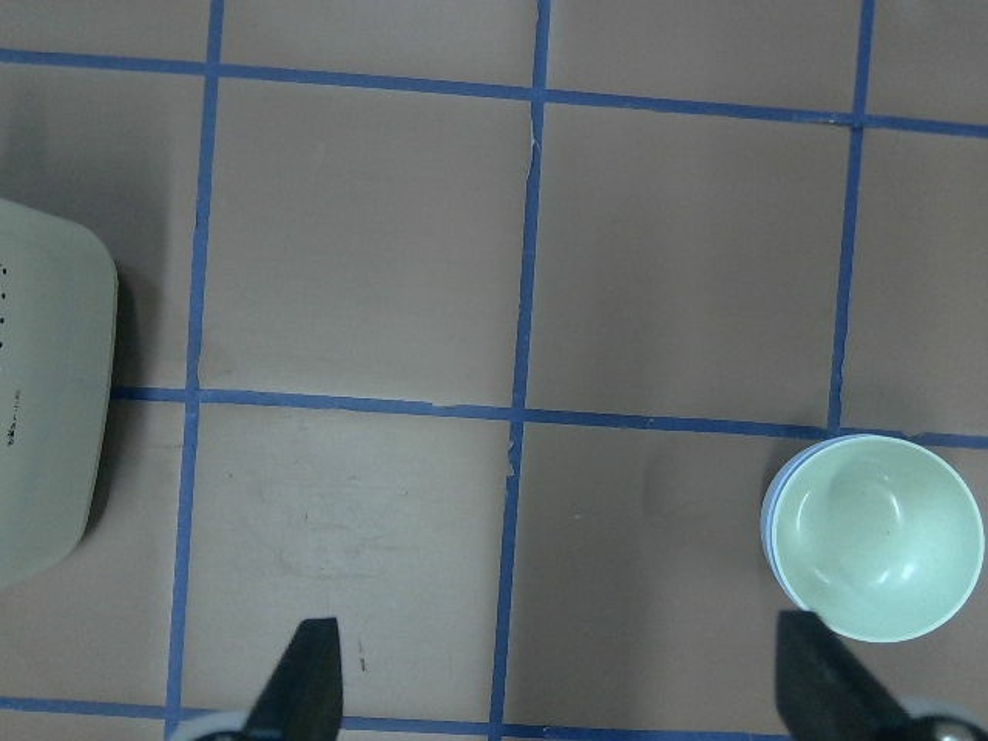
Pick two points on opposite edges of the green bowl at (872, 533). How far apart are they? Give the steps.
True span ≈ 13.8 cm
Edge pixels: (872, 436), (872, 641)
Apparent span = 641 − 436 = 205 px
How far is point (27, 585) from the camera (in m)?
0.519
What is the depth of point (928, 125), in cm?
54.4
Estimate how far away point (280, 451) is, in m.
0.526
